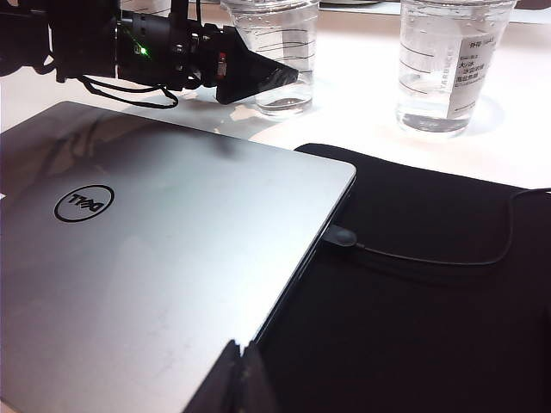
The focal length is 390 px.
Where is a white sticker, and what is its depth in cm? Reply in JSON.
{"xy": [477, 47], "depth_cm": 29.5}
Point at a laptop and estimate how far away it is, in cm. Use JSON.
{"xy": [157, 238], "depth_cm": 24.4}
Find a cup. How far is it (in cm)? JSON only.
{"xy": [450, 38], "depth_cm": 29.4}
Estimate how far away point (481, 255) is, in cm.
24.1
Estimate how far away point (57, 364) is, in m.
0.185
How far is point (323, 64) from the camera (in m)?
0.503
